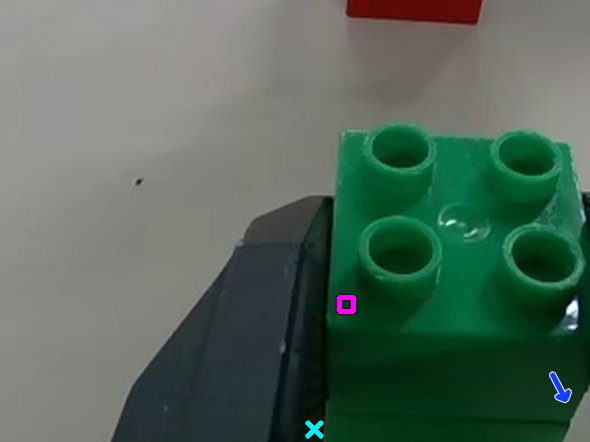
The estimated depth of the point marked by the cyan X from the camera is 0.081 m.
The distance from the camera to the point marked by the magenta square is 0.087 m.
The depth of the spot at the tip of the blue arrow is 0.093 m.
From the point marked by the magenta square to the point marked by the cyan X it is 0.014 m.
